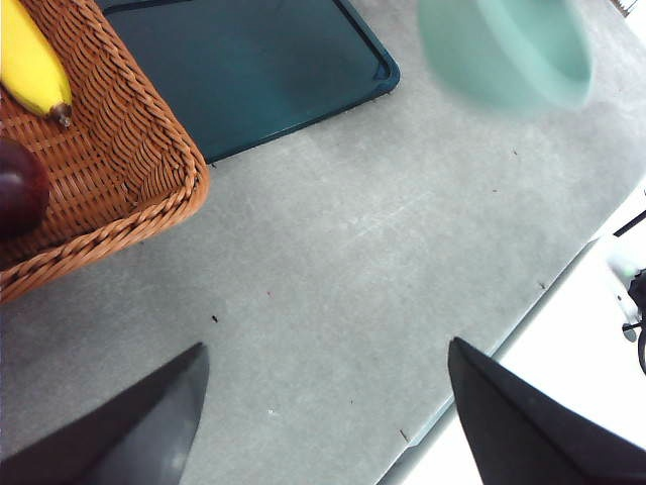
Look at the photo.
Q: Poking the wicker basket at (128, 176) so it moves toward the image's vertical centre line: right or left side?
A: Left.
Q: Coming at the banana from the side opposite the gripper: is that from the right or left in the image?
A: Left.
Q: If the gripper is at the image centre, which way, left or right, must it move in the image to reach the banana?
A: Left.
